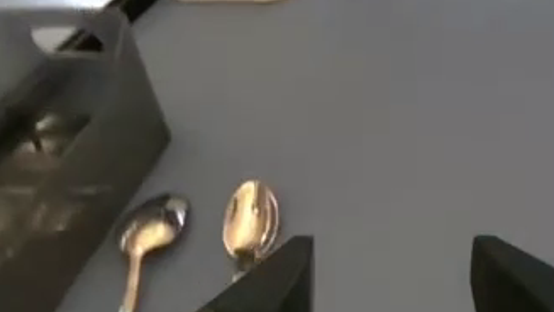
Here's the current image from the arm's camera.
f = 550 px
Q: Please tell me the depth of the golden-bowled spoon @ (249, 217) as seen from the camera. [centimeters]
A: Roughly 27.2 centimeters from the viewpoint.
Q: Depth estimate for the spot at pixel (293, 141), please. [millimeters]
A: I'd say 321 millimeters.
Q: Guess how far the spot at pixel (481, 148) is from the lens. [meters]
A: The camera is 0.277 meters from the spot at pixel (481, 148).
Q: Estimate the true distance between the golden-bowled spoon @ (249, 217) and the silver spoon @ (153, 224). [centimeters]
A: I'd say 5.6 centimeters.
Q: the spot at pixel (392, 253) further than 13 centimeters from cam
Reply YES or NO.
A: YES.
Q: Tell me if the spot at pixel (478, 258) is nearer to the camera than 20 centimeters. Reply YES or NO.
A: YES.
